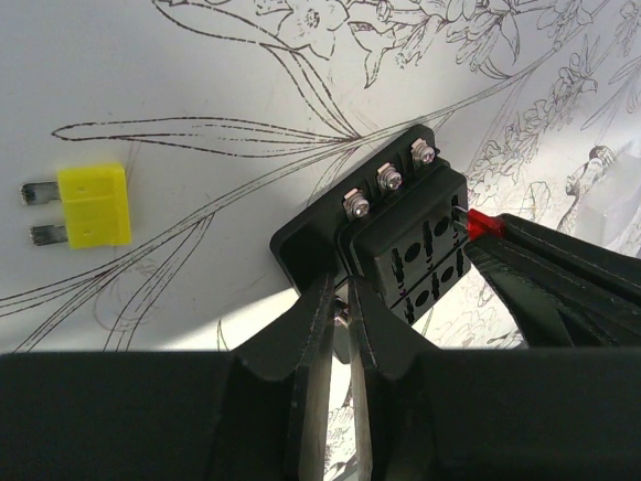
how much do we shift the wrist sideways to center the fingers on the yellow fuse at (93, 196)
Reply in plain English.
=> Roughly 47 mm to the left.
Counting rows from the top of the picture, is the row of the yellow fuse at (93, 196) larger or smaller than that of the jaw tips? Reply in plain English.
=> The row number is smaller for the yellow fuse at (93, 196).
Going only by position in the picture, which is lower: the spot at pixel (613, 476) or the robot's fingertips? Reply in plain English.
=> The spot at pixel (613, 476) is lower in the picture.
